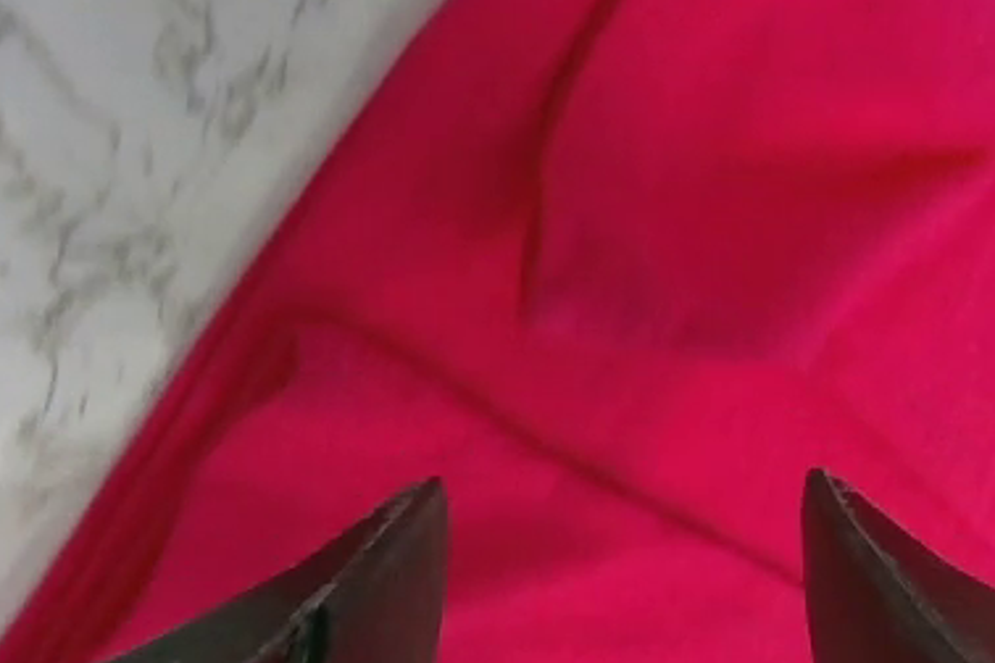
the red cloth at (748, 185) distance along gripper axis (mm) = 75
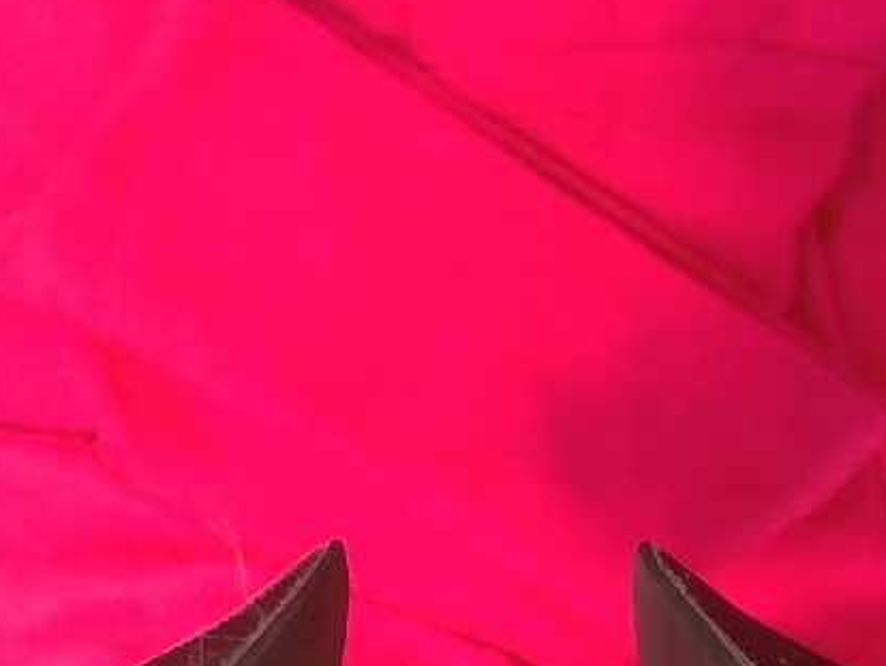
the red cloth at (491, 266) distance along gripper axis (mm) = 60
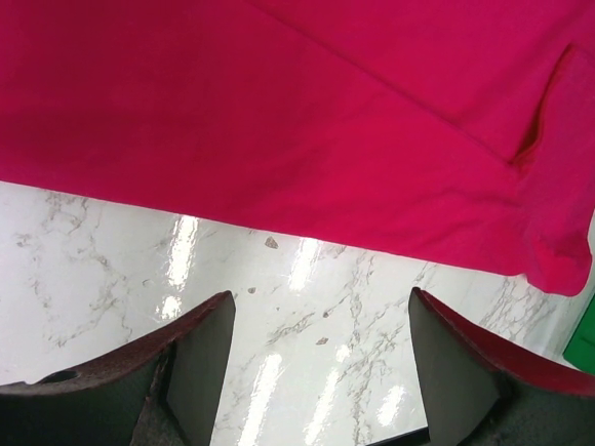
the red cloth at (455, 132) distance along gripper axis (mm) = 170
